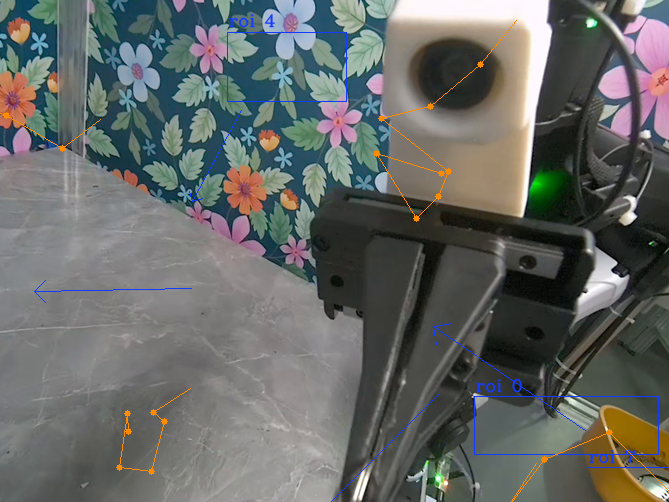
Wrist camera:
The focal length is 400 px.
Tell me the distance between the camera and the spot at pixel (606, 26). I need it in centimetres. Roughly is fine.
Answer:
17 cm.
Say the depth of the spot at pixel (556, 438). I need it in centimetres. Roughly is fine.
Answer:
I'd estimate 62 cm.
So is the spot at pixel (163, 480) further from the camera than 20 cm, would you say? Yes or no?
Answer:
yes
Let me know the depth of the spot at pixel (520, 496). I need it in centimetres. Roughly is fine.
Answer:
The camera is 50 cm from the spot at pixel (520, 496).
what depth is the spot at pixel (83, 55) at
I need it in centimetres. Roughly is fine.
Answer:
About 75 cm from the camera.
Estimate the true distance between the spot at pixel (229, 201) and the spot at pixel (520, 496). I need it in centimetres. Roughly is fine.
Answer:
approx 66 cm
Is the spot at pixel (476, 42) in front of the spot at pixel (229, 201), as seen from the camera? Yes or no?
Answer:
yes
